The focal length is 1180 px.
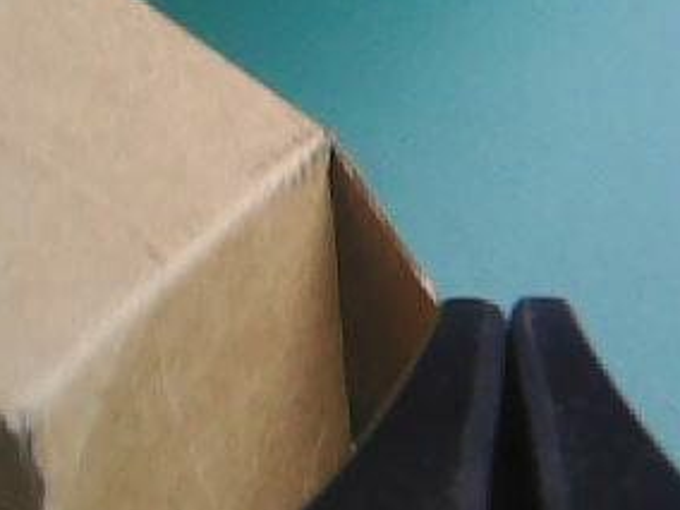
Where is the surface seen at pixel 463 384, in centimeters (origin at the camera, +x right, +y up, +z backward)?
(1.0, -1.1, -10.0)

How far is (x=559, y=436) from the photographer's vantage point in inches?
3.64

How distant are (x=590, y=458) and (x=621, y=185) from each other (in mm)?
474

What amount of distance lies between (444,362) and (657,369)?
0.432 m

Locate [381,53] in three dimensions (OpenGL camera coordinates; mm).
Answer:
(19, 94, -556)

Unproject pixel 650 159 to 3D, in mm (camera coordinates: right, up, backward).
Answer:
(148, 44, -555)

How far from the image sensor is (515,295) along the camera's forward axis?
0.519m

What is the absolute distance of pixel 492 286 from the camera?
51.8 centimetres

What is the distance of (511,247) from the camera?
1.727 feet

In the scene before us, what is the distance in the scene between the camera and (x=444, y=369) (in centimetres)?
10.3

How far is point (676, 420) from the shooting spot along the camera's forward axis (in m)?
0.507

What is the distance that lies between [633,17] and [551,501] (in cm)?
53.8

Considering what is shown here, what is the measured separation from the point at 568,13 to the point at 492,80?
62 mm

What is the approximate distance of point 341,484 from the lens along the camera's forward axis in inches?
3.46

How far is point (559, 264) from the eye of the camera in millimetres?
527

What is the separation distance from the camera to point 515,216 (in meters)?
0.533
